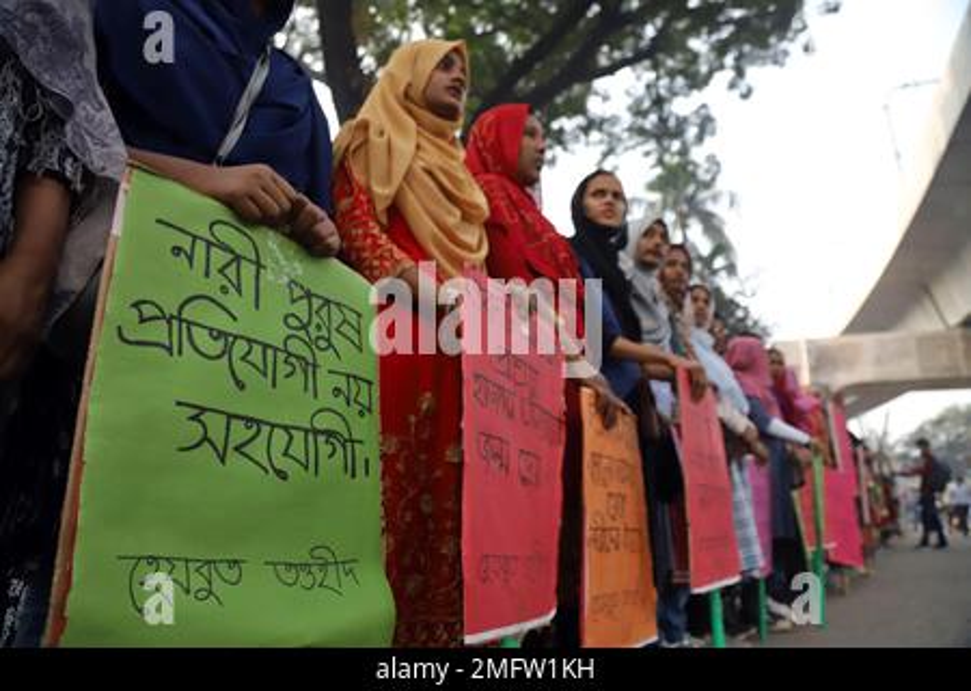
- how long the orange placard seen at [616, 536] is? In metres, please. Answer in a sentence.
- End to end, the orange placard seen at [616, 536] spans about 0.57 meters.
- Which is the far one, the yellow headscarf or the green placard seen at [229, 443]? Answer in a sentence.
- Comparing the green placard seen at [229, 443] and the yellow headscarf, the more distant object is the yellow headscarf.
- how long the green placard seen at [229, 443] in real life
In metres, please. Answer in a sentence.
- End to end, the green placard seen at [229, 443] spans about 0.62 meters.
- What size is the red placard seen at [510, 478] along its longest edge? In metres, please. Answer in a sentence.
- The length of the red placard seen at [510, 478] is about 0.65 meters.
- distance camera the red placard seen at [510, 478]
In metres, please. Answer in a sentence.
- From the lens, the red placard seen at [510, 478] is about 2.58 meters away.
